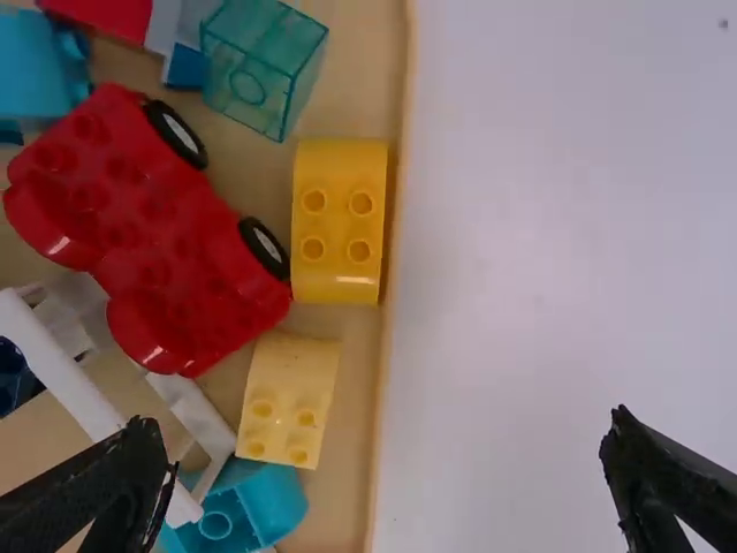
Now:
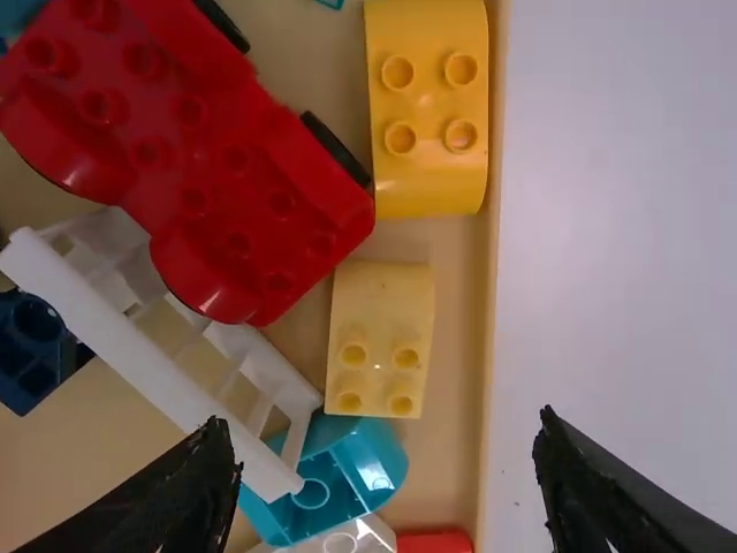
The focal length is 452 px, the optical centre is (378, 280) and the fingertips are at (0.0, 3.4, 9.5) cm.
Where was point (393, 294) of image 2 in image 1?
[301, 365]
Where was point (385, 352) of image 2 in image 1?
[289, 411]
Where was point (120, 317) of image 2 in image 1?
[71, 361]
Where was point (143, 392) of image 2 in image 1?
[81, 424]
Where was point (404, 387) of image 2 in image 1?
[302, 442]
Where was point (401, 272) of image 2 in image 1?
[312, 347]
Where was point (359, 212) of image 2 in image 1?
[275, 299]
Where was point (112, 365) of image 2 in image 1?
[58, 399]
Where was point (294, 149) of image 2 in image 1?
[227, 249]
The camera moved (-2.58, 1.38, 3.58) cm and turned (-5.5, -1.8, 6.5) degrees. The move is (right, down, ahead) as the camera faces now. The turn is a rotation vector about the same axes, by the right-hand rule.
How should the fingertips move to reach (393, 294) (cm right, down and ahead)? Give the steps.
In image 1: (301, 365)
Lens distortion: small
With the camera's turn undone = (301, 365) rotated by (5.5, 1.8, -6.5) degrees = (324, 328)
Parallax in x = 324 − 393 = -69 px
Pixels from centre = 324 − 378 = -54 px
Depth = (focal length × move right − pixels from centre × move ahead) ÷ parallax = (452 × (-2.58) − (-54) × 3.58) ÷ (-69) = (-1166.16 − (-193.32)) ÷ (-69) = -972.84 ÷ (-69) = 14.1 cm
Right of the camera = (x − centre x) × depth ÷ focal length = (393 − 378) × 14.1 ÷ 452 = 0.5 cm
Down from the camera = (y − centre y) × depth ÷ focal length = (294 − 280) × 14.1 ÷ 452 = 0.4 cm
From the fingertips = (right, down, depth) − fingertips = (0.5, 0.4, 14.1) − (0.0, 3.4, 9.5) = (0.5, -3.0, 4.6) cm
Would closing now pinch that exact spot? no
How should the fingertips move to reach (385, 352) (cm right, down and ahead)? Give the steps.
In image 1: (289, 411)
Lens distortion: small
With the camera's turn undone = (289, 411) rotated by (5.5, 1.8, -6.5) degrees = (318, 373)
Parallax in x = 318 − 385 = -67 px
Pixels from centre = 318 − 378 = -60 px
Depth = (focal length × move right − pixels from centre × move ahead) ÷ parallax = (452 × (-2.58) − (-60) × 3.58) ÷ (-67) = (-1166.16 − (-214.8)) ÷ (-67) = -951.36 ÷ (-67) = 14.2 cm
Right of the camera = (x − centre x) × depth ÷ focal length = (385 − 378) × 14.2 ÷ 452 = 0.2 cm
Down from the camera = (y − centre y) × depth ÷ focal length = (352 − 280) × 14.2 ÷ 452 = 2.3 cm
From the fingertips = (right, down, depth) − fingertips = (0.2, 2.3, 14.2) − (0.0, 3.4, 9.5) = (0.2, -1.1, 4.7) cm
Would closing now pinch that exact spot? no
